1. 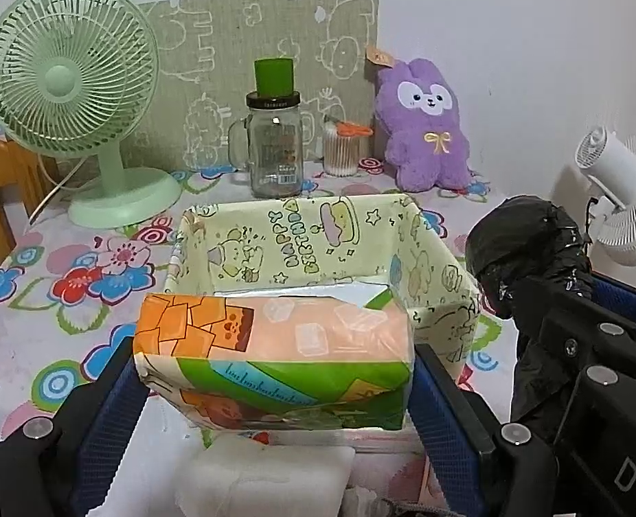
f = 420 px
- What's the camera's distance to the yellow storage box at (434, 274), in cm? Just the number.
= 30.0
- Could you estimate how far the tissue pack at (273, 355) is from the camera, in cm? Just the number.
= 9.3
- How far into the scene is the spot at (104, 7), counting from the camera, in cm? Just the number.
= 34.0
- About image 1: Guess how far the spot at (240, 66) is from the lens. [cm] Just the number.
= 60.4
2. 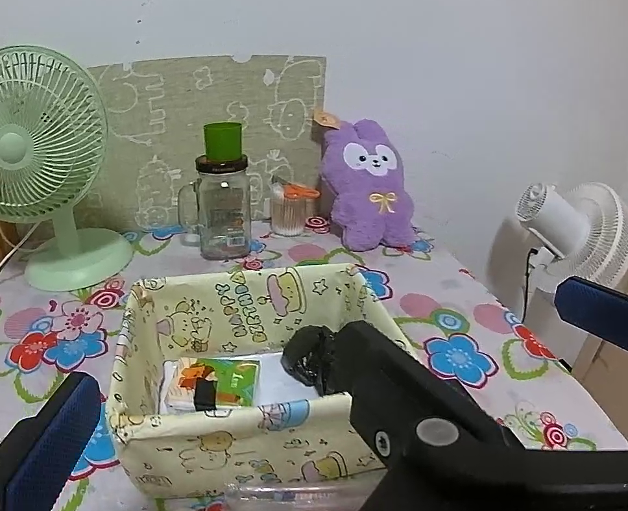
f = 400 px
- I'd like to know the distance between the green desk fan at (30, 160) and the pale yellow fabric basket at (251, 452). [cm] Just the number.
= 36.5
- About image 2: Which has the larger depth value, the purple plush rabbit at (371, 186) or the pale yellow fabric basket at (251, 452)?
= purple plush rabbit
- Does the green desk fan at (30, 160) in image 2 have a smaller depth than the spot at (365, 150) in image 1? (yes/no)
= yes
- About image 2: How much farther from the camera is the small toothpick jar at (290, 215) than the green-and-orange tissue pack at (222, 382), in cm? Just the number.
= 32.1
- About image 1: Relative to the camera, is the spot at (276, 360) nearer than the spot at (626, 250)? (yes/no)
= yes
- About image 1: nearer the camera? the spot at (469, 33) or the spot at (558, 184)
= spot at (469, 33)
